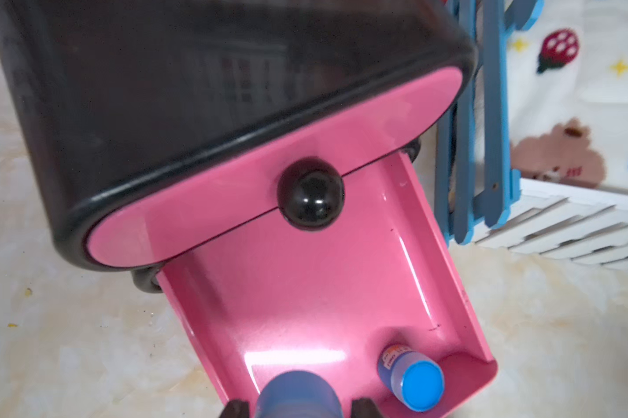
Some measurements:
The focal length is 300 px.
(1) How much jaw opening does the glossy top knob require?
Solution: about 1 in
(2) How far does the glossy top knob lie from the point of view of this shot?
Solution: about 5 in
